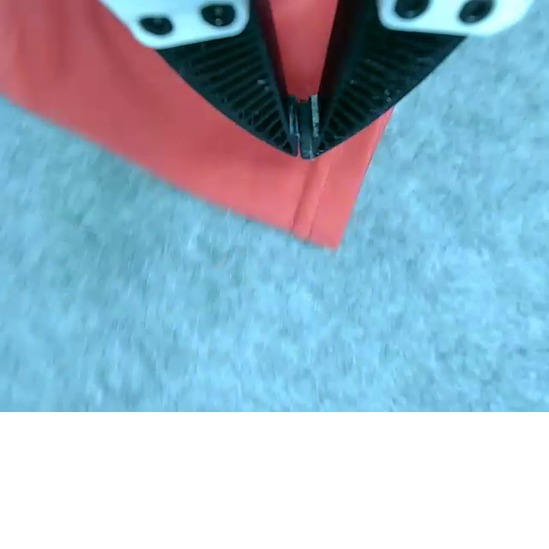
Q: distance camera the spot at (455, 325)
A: 0.147 m
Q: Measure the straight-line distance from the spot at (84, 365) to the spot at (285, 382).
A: 0.087 m
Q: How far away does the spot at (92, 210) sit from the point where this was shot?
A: 0.162 m
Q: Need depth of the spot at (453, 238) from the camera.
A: 0.143 m
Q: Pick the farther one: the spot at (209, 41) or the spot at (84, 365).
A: the spot at (84, 365)
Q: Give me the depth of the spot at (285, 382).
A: 0.155 m
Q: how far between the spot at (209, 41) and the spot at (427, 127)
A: 0.090 m
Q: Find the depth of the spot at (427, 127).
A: 0.141 m
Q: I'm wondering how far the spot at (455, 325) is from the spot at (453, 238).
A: 0.033 m
